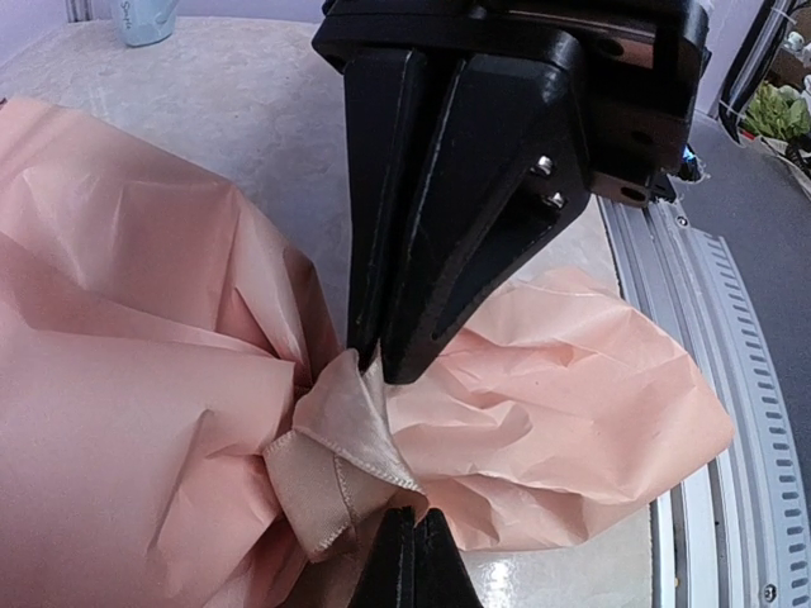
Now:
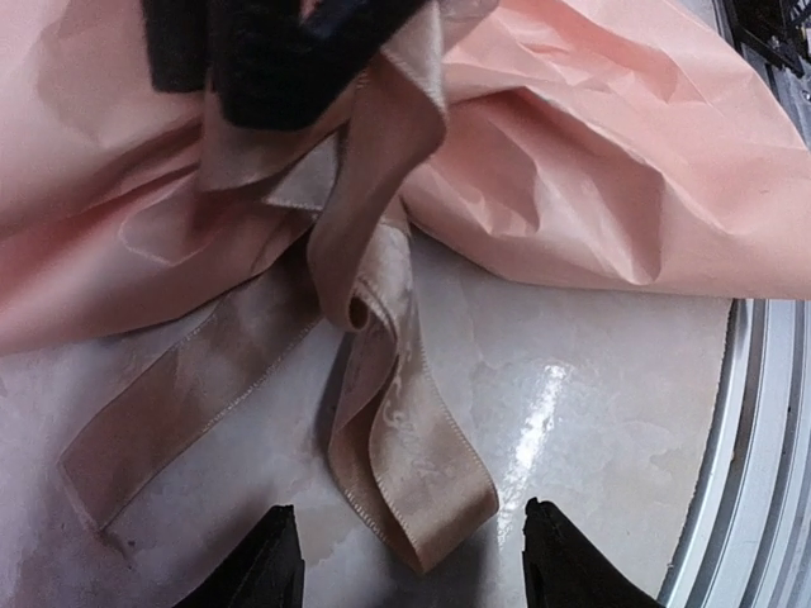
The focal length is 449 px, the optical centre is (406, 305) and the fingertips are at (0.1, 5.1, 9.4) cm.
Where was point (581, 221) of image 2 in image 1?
[527, 524]
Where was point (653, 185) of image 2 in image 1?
[573, 497]
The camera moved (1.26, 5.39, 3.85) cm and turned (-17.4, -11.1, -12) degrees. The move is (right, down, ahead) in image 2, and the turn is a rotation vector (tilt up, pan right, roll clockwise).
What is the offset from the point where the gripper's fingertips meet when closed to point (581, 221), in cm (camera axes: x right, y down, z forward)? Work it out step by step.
Match in image 1: (527, 524)
Lens distortion: too large to triangulate
Depth by eye ≈ 8.8 cm
Right of the camera ≈ 3.6 cm
Down from the camera ≈ -1.8 cm
Offset = (right, down, depth) − fingertips = (3.6, -1.8, 8.8) − (0.1, 5.1, 9.4) = (3.5, -6.9, -0.6) cm
Would closing now pinch that exact spot? no
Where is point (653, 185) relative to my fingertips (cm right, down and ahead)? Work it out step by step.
Match in image 1: (573, 497)
Lens distortion: too large to triangulate
Depth by eye ≈ 7.6 cm
Right of the camera ≈ 4.8 cm
Down from the camera ≈ -2.3 cm
Offset = (right, down, depth) − fingertips = (4.8, -2.3, 7.6) − (0.1, 5.1, 9.4) = (4.7, -7.4, -1.8) cm
Would closing now pinch that exact spot? no
